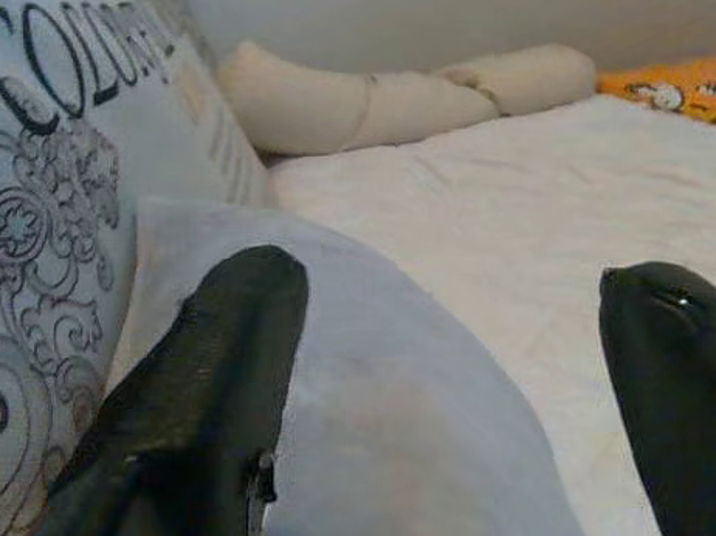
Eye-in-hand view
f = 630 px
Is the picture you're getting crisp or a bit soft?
It's a bit soft, with fine details looking smeared.
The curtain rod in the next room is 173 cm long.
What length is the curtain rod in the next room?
The curtain rod is 173 cm long.
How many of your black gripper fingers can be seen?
Two of my black gripper fingers can be seen.
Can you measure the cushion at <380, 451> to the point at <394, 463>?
6 mm.
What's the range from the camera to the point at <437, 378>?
229 mm.
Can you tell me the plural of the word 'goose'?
Geese
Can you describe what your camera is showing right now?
I see a pale, wrinkled cloth surface with a long, beige, rolled-looking object lying along the back near a plain wall. On the left is a whitish item printed with dark lettering and swirling patterns, and some orange patterned material shows at the far right. My dark gripper fingers are in the foreground, with a smooth pale grey-white shape with a curved edge between them.
